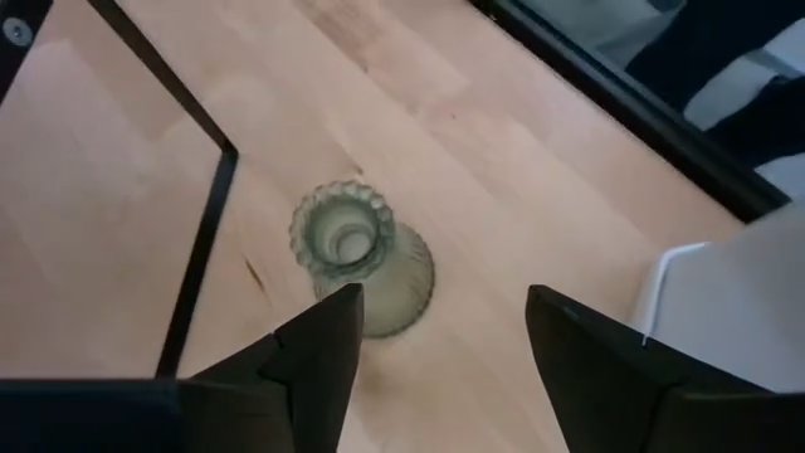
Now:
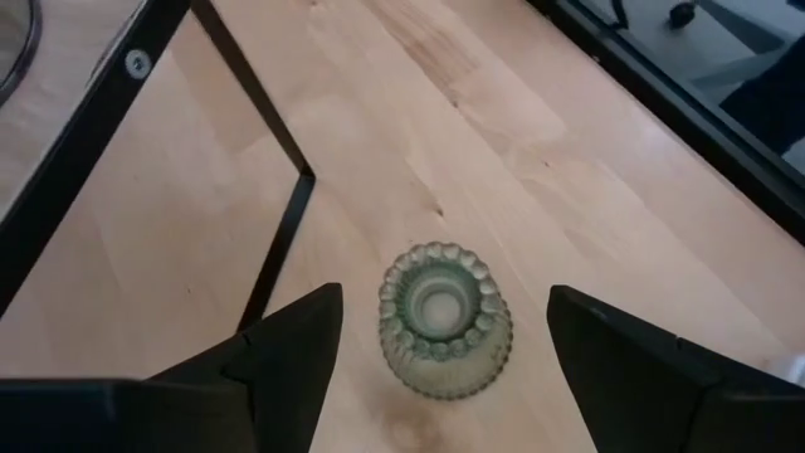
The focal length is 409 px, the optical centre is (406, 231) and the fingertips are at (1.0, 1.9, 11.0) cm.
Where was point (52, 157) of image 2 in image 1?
out of view
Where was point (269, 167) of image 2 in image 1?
[191, 148]
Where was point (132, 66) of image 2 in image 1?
[12, 33]
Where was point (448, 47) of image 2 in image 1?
[354, 16]
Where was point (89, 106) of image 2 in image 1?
out of view
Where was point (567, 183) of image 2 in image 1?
[474, 131]
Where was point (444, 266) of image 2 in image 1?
[347, 202]
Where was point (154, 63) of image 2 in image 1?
[35, 33]
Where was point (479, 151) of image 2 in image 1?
[391, 111]
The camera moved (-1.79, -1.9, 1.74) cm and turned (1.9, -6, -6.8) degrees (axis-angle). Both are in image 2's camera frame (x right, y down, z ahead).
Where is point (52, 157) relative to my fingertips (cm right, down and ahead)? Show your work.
Match in image 1: out of view, so can't triangulate
Estimated depth ≈ 9.9 cm
Right of the camera ≈ -8.7 cm
Down from the camera ≈ -1.8 cm
From the fingertips = (right, down, depth) − fingertips = (-8.7, -1.8, 9.9) − (1.0, 1.9, 11.0) = (-9.7, -3.7, -1.1) cm
Would closing now pinch that exact spot? no
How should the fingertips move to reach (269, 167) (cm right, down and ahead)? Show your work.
Match in image 1: (191, 148)
Lens distortion: small
With the camera's turn undone = (191, 148) rotated by (-1.9, 6, 6.8) degrees = (254, 144)
Shift in y = 144 − 167 = -23 px
Pixels from centre = 144 − 231 = -87 px
Depth = (focal length × move down − pixels from centre × move ahead) / shift = (409 × (-1.9) − (-87) × 1.74) / (-23) = (-777.1 − (-151.38)) / (-23) = -625.72 / (-23) = 27.2 cm
Right of the camera = (x − centre x) × depth / focal length = (269 − 406) × 27.2 / 409 = -9.1 cm
Down from the camera = (y − centre y) × depth / focal length = (167 − 231) × 27.2 / 409 = -4.3 cm
From the fingertips = (right, down, depth) − fingertips = (-9.1, -4.3, 27.2) − (1.0, 1.9, 11.0) = (-10.1, -6.2, 16.2) cm
Would closing now pinch that exact spot? no
